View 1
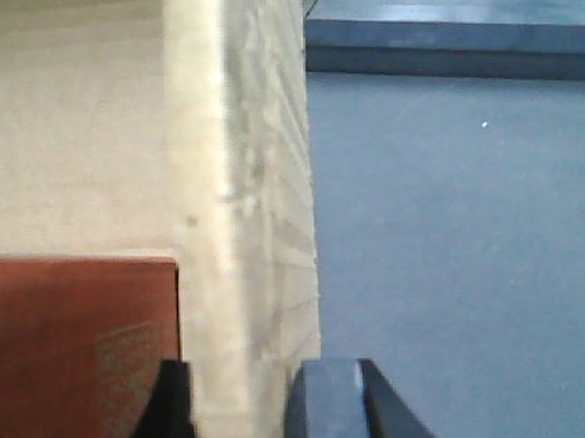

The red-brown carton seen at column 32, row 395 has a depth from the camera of 124 millimetres.
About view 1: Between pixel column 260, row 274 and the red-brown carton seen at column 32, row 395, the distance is 61 millimetres.
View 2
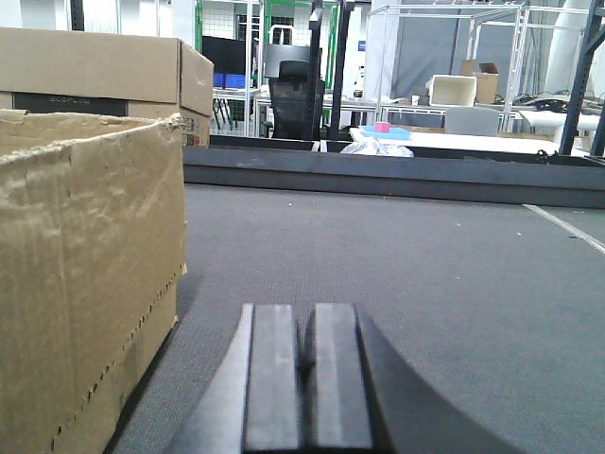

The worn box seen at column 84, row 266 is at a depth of 245 millimetres.
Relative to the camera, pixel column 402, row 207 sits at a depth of 927 millimetres.
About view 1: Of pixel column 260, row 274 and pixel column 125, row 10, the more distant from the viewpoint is pixel column 125, row 10.
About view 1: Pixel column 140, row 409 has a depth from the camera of 180 millimetres.
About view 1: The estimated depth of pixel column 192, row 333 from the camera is 73 millimetres.
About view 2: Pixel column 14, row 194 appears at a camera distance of 181 millimetres.
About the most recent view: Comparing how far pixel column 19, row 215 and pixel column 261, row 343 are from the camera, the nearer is pixel column 261, row 343.
